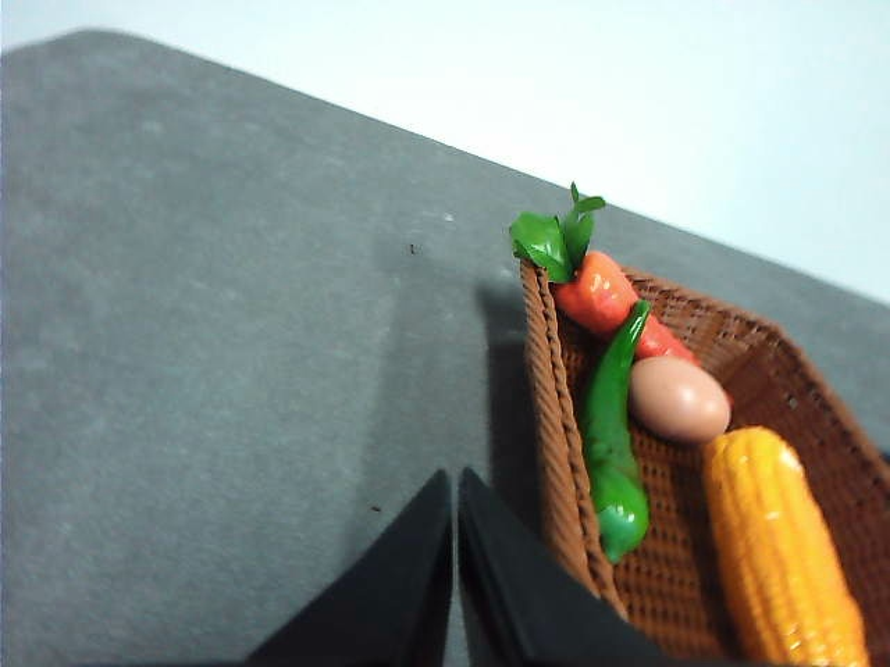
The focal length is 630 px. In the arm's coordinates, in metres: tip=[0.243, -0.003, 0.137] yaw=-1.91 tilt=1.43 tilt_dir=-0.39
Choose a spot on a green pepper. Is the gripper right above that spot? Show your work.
Green pepper: pixel (611, 443)
Where the gripper would land: below the picture
Gap right in the picture ≈ 0.104 m
Gap up in the picture ≈ 0.142 m
Picture right, in the arm's axes = (cos(yaw), sin(yaw)) = (cos(-1.91), sin(-1.91)) = (-0.333, -0.943)
Picture up, in the arm's axes = (-sin(yaw), cos(yaw)) = (0.943, -0.333)
Move = gap right * picture right + gap up * picture up = 0.104 * (-0.333, -0.943) + 0.142 * (0.943, -0.333) = (0.099, -0.145) m
Goal = tip + move = (0.243, -0.003) + (0.099, -0.145) = (0.342, -0.148) m
Distance to move = sqrt(0.099^2 + (-0.145)^2) = 0.176 m
Lined up (within 0.02 m)? 0.176 >= 0.02, so no
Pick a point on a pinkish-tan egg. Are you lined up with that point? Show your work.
Pinkish-tan egg: pixel (677, 400)
Where the gripper would land: below the picture
Gap right in the picture ≈ 0.151 m
Gap up in the picture ≈ 0.190 m
Picture right, in the arm's axes = (cos(yaw), sin(yaw)) = (cos(-1.91), sin(-1.91)) = (-0.333, -0.943)
Picture up, in the arm's axes = (-sin(yaw), cos(yaw)) = (0.943, -0.333)
Move = gap right * picture right + gap up * picture up = 0.151 * (-0.333, -0.943) + 0.190 * (0.943, -0.333) = (0.129, -0.206) m
Goal = tip + move = (0.243, -0.003) + (0.129, -0.206) = (0.372, -0.209) m
Distance to move = sqrt(0.129^2 + (-0.206)^2) = 0.243 m
Lined up (within 0.02 m)? 0.243 >= 0.02, so no
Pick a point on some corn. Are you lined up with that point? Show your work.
Corn: pixel (783, 549)
Where the gripper would land: below the picture
Gap right in the picture ≈ 0.163 m
Gap up in the picture ≈ 0.088 m
Picture right, in the arm's axes = (cos(yaw), sin(yaw)) = (cos(-1.91), sin(-1.91)) = (-0.333, -0.943)
Picture up, in the arm's axes = (-sin(yaw), cos(yaw)) = (0.943, -0.333)
Move = gap right * picture right + gap up * picture up = 0.163 * (-0.333, -0.943) + 0.088 * (0.943, -0.333) = (0.029, -0.183) m
Goal = tip + move = (0.243, -0.003) + (0.029, -0.183) = (0.272, -0.186) m
Distance to move = sqrt(0.029^2 + (-0.183)^2) = 0.185 m
Lined up (within 0.02 m)? 0.185 >= 0.02, so no
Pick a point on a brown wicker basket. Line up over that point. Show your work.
Brown wicker basket: pixel (780, 361)
Where the gripper would land: below the picture
Gap right in the picture ≈ 0.243 m
Gap up in the picture ≈ 0.260 m
Picture right, in the arm's axes = (cos(yaw), sin(yaw)) = (cos(-1.91), sin(-1.91)) = (-0.333, -0.943)
Picture up, in the arm's axes = (-sin(yaw), cos(yaw)) = (0.943, -0.333)
Move = gap right * picture right + gap up * picture up = 0.243 * (-0.333, -0.943) + 0.260 * (0.943, -0.333) = (0.164, -0.316) m
Goal = tip + move = (0.243, -0.003) + (0.164, -0.316) = (0.407, -0.319) m
Distance to move = sqrt(0.164^2 + (-0.316)^2) = 0.356 m
Already lined up (within 0.02 m)? 0.356 >= 0.02, so no
